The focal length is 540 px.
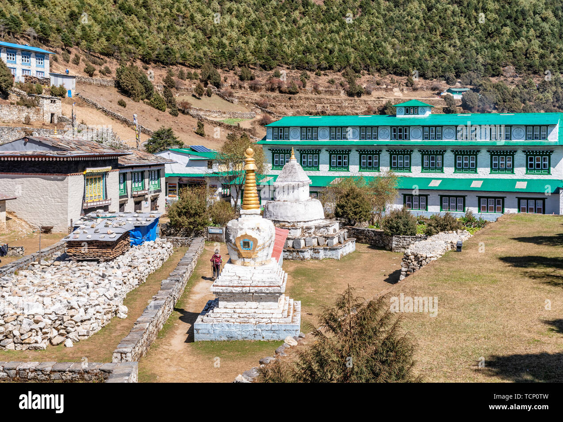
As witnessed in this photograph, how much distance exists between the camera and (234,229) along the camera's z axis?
56.3 ft

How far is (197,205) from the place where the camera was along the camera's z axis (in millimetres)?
34428

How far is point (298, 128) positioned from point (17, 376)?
41.8 meters

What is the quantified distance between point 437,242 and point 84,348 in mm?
17328

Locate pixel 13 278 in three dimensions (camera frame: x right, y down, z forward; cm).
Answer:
(-970, 243, 1965)

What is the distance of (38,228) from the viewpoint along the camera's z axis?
31.6 meters

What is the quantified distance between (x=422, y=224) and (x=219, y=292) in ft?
76.5

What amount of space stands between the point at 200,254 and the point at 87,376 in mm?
17844

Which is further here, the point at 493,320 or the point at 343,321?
the point at 493,320

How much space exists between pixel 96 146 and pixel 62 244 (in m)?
13.2

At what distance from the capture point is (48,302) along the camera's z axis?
635 inches

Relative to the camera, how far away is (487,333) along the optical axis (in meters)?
13.7

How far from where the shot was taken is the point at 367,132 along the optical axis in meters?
48.5

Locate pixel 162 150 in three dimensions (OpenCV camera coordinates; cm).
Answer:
(-1223, -622, 5571)

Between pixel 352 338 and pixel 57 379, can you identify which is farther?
pixel 57 379

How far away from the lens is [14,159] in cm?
3183

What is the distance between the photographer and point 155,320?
52.6ft

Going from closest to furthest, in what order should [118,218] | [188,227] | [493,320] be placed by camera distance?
[493,320]
[118,218]
[188,227]

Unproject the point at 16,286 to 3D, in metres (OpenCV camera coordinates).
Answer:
(-8.95, 2.54, 18.27)

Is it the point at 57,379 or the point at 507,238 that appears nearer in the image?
the point at 57,379

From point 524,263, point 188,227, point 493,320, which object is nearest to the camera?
point 493,320

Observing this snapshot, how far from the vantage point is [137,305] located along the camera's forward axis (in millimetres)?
19115

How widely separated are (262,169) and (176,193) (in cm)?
909
